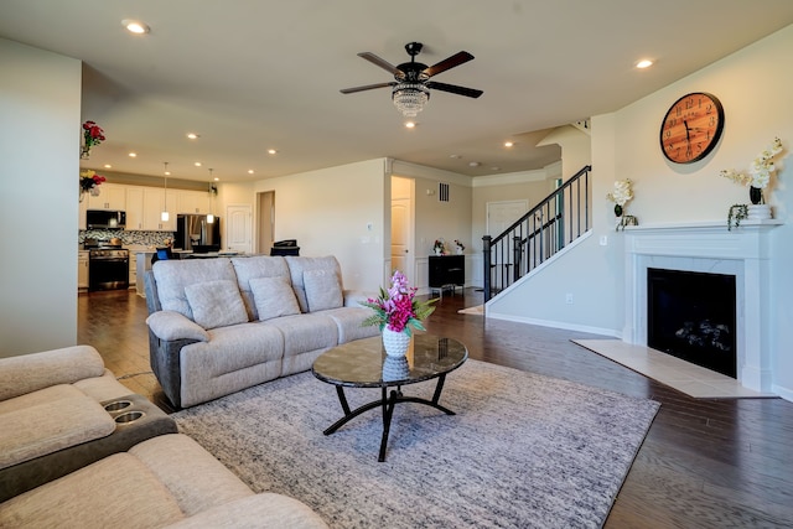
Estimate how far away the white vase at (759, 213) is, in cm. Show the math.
Edges: (747, 212), (772, 212)
Physical size ≈ 19.3 cm
Apparent size = 772 - 747 = 25 px
Focal length ≈ 390 px
Depth = focal length · physical size / apparent size = 390 · 19.3 / 25 = 301.1 cm
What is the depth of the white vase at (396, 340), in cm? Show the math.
Edges: (385, 326), (404, 355)
Physical size ≈ 21.7 cm
Apparent size = √((404 - 385)² + (355 - 326)²) = 35 px
Depth = focal length · physical size / apparent size = 390 · 21.7 / 35 = 241.8 cm
